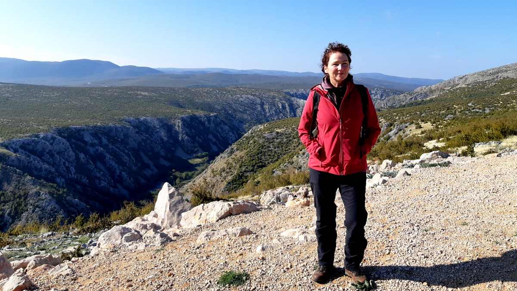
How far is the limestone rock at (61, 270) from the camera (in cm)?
487.1
